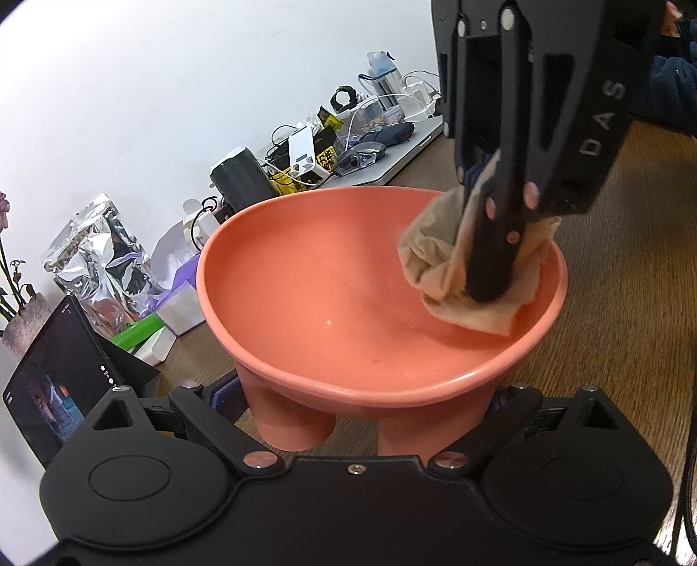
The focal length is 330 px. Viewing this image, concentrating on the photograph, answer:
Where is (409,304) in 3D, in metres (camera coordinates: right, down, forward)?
(0.028, 0.009, 0.171)

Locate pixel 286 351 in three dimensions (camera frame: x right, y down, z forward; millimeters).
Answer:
(-31, 28, 140)

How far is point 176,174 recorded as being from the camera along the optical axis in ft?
2.030

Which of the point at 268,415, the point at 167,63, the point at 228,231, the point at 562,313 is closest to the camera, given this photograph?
the point at 268,415

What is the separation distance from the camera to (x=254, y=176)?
52.6 cm

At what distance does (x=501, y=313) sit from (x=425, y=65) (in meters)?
1.266

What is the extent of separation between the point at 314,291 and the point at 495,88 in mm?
132

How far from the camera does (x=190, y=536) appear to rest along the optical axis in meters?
0.035

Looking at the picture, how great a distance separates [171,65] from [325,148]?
0.458 m

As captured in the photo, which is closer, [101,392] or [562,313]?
[562,313]

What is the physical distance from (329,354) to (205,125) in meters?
0.725

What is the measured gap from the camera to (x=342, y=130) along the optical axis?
775mm

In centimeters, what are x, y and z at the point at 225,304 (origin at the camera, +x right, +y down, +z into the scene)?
(-5.3, 0.7, 12.3)

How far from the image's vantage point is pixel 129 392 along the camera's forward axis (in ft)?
0.283

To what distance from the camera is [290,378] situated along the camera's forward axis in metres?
0.083

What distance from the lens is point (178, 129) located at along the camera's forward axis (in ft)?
1.974

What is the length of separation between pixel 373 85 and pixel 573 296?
1.006 m

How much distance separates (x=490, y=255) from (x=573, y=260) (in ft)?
0.431

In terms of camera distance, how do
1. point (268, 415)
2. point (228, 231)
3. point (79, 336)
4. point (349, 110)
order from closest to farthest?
point (268, 415), point (228, 231), point (79, 336), point (349, 110)

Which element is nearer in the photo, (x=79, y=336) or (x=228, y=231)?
(x=228, y=231)

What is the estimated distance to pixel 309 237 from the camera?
0.585ft

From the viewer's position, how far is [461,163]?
0.126 m

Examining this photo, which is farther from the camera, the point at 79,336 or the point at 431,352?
the point at 79,336
